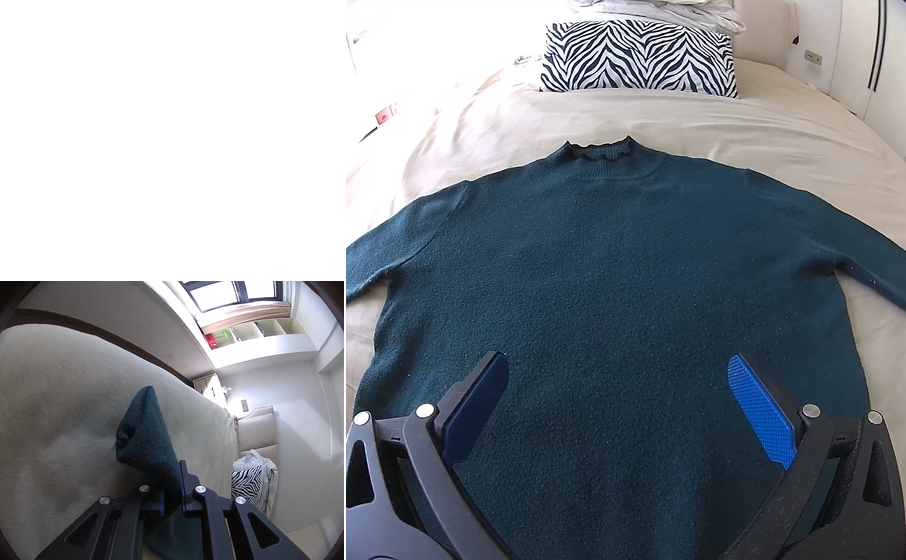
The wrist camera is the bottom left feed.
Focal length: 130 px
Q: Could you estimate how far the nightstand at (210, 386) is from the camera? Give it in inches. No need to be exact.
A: 62 in
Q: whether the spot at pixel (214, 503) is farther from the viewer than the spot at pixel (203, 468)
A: No
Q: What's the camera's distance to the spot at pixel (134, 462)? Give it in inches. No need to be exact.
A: 3 in
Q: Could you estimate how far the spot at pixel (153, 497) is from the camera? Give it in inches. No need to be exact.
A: 3 in
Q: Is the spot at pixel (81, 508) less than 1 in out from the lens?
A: No
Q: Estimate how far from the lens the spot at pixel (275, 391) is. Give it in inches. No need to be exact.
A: 63 in
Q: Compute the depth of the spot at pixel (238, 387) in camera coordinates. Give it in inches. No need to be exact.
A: 75 in
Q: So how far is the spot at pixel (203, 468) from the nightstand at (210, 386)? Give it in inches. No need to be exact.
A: 59 in
